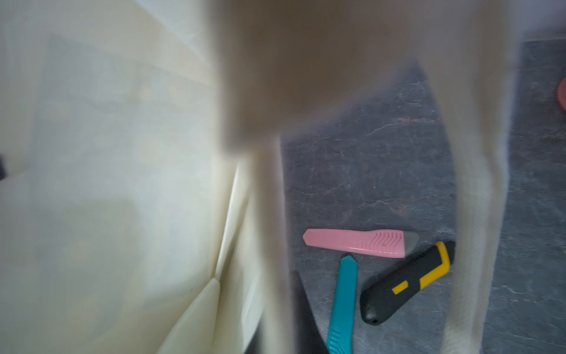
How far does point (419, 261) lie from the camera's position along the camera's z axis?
25.8cm

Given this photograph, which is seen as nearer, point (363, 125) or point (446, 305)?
point (446, 305)

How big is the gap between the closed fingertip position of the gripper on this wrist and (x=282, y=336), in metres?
0.158

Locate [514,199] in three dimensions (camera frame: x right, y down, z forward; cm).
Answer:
(30.4, 3.4, 26.1)

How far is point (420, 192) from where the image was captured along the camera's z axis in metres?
0.296

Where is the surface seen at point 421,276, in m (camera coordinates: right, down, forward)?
(0.175, 0.124, 0.252)

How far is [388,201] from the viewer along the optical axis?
305 millimetres

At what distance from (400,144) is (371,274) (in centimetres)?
19.5

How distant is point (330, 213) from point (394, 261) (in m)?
0.106

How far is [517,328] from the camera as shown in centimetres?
22.1

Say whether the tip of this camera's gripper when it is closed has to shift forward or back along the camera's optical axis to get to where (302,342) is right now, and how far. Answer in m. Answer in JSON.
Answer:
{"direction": "back", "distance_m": 0.037}

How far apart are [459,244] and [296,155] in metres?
0.267

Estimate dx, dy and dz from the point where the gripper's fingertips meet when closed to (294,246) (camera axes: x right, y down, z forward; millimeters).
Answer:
(15, 62, 228)

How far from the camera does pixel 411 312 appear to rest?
0.837 ft

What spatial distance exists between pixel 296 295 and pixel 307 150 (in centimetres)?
31.3

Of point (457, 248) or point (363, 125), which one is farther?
point (363, 125)

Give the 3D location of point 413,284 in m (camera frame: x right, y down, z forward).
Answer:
(0.163, 0.132, 0.250)

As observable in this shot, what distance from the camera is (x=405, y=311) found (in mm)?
257

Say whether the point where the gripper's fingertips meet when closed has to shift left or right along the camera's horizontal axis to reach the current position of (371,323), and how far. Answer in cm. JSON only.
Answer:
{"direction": "right", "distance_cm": 11.0}

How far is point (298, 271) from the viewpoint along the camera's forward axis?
1.010 ft

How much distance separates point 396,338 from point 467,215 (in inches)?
7.03

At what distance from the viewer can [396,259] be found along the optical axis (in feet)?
0.912

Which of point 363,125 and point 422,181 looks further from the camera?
point 363,125

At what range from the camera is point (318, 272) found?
301mm

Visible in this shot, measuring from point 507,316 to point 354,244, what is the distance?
0.175 m
